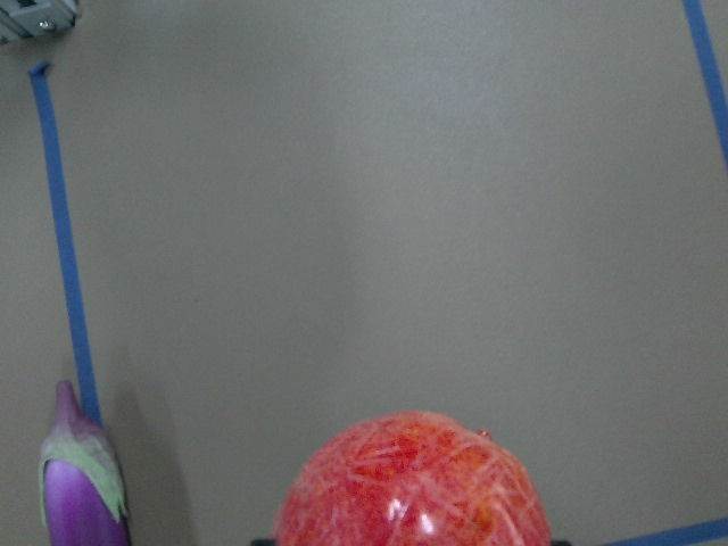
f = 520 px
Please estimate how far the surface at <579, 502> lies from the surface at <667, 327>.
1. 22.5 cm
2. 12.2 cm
2.
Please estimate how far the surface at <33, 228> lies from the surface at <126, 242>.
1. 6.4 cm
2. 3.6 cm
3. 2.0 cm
1.
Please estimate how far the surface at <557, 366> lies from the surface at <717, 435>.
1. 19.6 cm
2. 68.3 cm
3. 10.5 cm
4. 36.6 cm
3.
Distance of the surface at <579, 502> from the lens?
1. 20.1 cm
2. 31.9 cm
2.
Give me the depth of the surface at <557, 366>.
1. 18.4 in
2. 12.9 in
2.
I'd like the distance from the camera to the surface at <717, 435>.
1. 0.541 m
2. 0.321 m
2.
